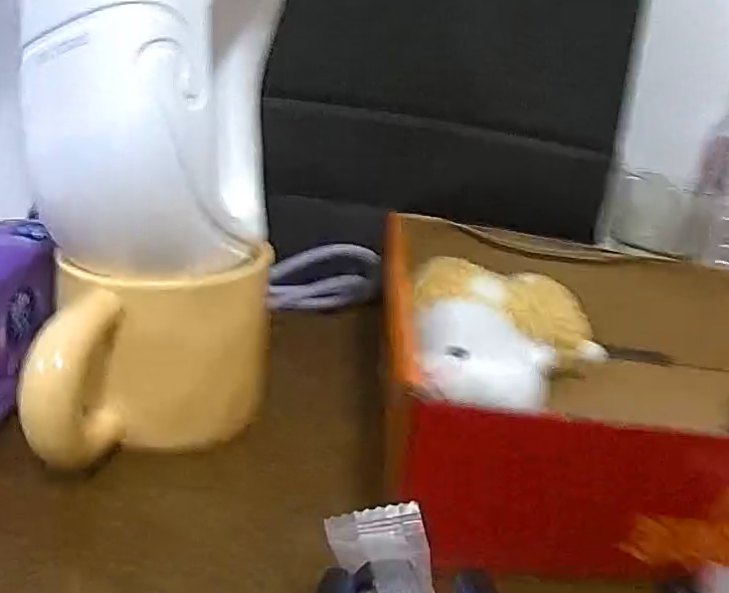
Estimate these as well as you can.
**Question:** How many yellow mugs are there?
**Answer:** Just one

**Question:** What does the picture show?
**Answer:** A yellow mug with a white plastic object in it stands on a brown table, next to an open red box with a white and tan plush toy inside.

**Question:** What's the depth of the jug @ (150, 28) in this frame? No need to be exact. Spell it out.
**Answer:** Twenty-five centimetres.

**Question:** How far off is the spot at pixel (434, 387) from whoever took this picture? No need to be exact. Spell it out.
**Answer:** Thirty-two centimetres.

**Question:** Which one's further back, the spot at pixel (575, 54) or the spot at pixel (166, 287)?
**Answer:** The spot at pixel (575, 54).

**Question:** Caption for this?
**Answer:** Plush toy in a box beside a mug

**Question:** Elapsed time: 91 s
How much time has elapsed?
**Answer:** 91 seconds have elapsed.

